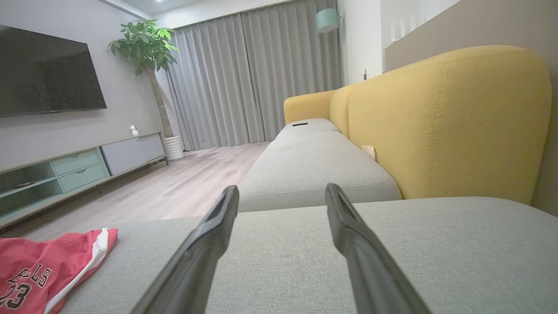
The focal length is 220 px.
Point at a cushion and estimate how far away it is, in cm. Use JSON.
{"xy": [307, 160], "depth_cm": 86.5}
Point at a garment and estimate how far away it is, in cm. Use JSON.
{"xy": [45, 267], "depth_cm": 29.8}
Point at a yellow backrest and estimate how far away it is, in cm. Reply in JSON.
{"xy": [450, 114], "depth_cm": 50.5}
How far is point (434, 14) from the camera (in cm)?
133.8
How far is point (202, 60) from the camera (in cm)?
359.4
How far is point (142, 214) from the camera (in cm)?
152.2
